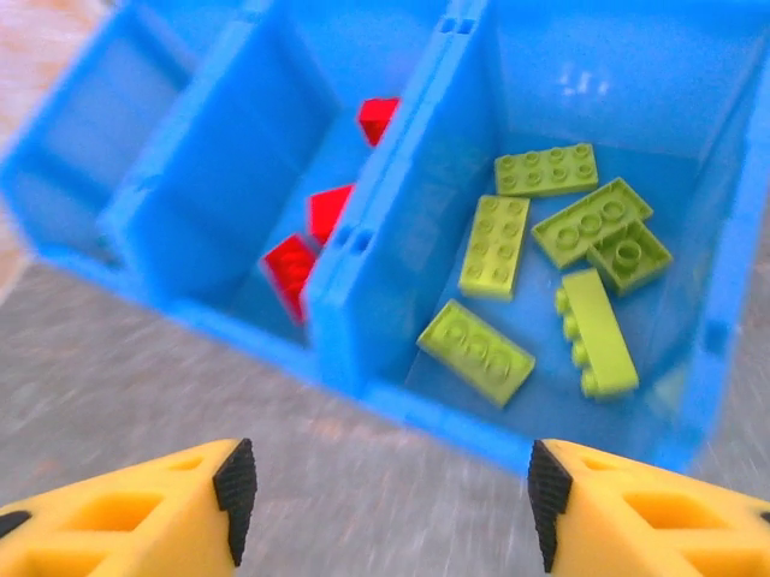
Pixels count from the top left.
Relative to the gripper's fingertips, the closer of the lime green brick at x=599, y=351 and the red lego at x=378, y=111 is the lime green brick.
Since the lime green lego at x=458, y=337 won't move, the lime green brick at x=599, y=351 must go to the left in the image to meet it.
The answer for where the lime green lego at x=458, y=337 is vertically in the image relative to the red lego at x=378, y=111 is down.
